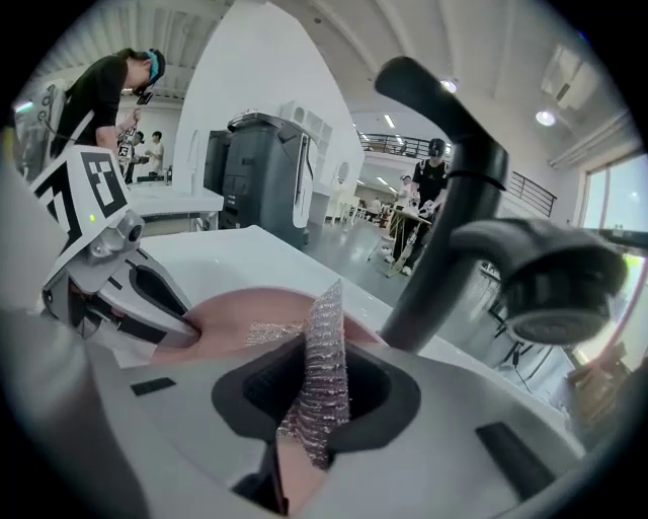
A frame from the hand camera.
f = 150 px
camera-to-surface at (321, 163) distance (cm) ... 244.9
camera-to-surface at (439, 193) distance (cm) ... 124.4
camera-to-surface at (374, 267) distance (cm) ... 163.5
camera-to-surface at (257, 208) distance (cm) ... 95.5
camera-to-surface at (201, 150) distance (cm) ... 51.9
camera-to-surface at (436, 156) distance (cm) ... 113.9
